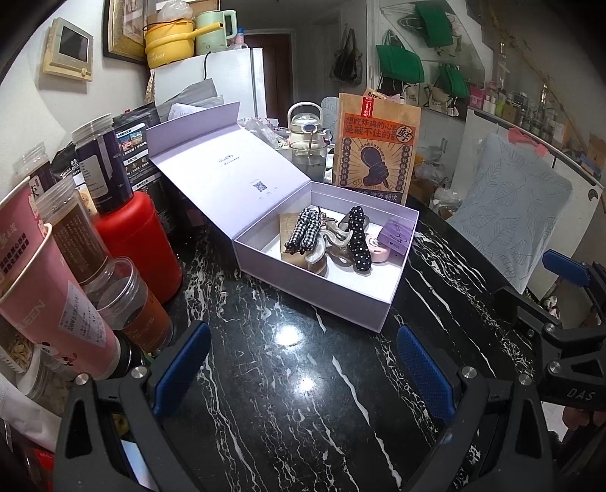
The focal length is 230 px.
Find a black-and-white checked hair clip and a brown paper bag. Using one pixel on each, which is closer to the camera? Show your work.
Black-and-white checked hair clip: at (305, 230), depth ≈ 32.4 cm
Brown paper bag: at (376, 151), depth ≈ 38.3 cm
Depths: 32.4 < 38.3
Closer to the camera: black-and-white checked hair clip
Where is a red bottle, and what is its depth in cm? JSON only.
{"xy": [140, 242], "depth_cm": 23.3}
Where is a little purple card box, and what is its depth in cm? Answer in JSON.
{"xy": [395, 234], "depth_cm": 34.2}
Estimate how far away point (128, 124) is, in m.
0.27
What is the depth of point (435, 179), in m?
1.65
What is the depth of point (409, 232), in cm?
37.1
